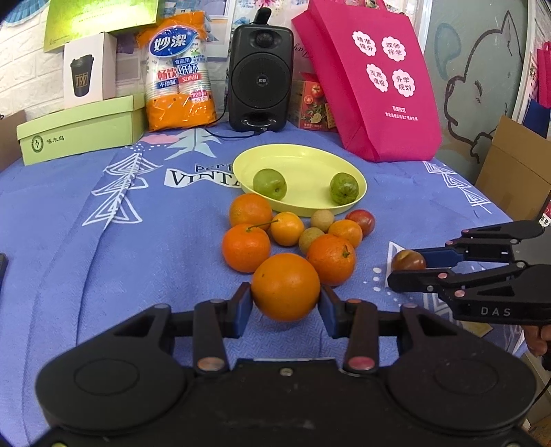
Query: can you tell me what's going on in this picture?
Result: black robot grippers are holding fruit over a table with a blue cloth, with more fruit, a plate, a speaker, boxes and a pink bag around.
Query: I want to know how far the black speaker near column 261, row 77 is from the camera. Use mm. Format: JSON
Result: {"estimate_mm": 453}
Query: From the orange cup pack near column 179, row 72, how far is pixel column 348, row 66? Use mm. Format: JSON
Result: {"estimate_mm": 351}
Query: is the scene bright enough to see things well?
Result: yes, the scene is brightly lit and the objects are easy to see.
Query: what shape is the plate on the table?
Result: the plate is round.
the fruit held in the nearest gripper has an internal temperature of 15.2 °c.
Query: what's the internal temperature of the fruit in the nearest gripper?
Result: its internal temperature is 15.2 °c.
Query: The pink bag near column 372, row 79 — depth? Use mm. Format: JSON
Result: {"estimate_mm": 464}
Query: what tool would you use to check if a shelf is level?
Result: a spirit level
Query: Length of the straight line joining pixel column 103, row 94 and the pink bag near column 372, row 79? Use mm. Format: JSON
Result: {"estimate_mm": 567}
